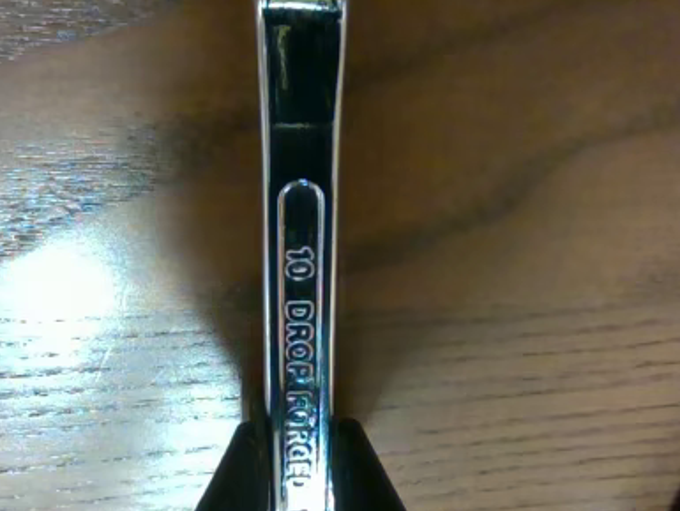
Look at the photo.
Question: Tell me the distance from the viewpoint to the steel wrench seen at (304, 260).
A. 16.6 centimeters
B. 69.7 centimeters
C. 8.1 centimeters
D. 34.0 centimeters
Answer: C

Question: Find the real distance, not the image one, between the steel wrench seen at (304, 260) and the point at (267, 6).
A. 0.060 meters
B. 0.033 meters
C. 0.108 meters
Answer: B

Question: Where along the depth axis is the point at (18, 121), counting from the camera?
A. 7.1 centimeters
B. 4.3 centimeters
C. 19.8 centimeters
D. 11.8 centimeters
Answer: A

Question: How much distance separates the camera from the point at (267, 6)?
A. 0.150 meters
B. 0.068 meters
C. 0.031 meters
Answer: B

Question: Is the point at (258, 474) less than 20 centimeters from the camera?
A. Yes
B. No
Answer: A

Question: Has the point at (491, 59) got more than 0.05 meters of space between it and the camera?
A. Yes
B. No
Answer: A

